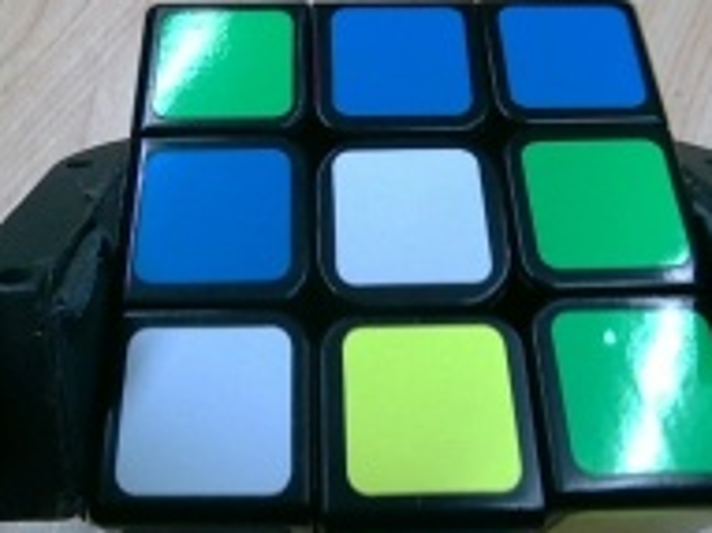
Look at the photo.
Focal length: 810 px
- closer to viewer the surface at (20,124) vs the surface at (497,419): surface at (497,419)
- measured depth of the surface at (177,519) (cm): 7.4
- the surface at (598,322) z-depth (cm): 8.2
